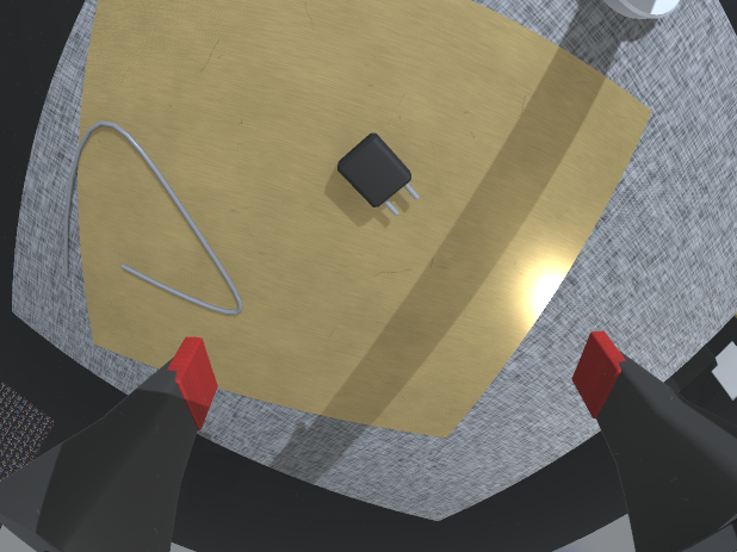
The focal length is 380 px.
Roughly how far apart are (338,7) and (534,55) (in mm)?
140

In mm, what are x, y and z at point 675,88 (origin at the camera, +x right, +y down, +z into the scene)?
(263, -159, 219)

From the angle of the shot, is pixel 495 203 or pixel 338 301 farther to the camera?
pixel 338 301

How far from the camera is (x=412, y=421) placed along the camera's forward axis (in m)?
0.418

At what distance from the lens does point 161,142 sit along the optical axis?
248 millimetres

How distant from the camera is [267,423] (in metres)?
0.426

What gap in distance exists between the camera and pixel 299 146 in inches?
10.03

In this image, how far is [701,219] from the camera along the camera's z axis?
282 millimetres

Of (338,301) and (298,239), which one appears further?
(338,301)

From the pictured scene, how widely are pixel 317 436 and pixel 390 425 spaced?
9.4 centimetres

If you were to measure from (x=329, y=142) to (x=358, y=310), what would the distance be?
14.8cm

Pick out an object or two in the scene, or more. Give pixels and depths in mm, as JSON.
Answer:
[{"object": "plug", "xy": [376, 172], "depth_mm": 247}]

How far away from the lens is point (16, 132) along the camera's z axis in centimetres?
90.1

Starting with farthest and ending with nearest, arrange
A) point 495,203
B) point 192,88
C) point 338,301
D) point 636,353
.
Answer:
point 636,353 → point 338,301 → point 495,203 → point 192,88

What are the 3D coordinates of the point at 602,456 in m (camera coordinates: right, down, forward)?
(1.574, 1.214, 2.000)

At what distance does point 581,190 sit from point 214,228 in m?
0.302

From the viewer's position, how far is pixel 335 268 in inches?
12.14

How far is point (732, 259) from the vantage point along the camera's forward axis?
0.306m
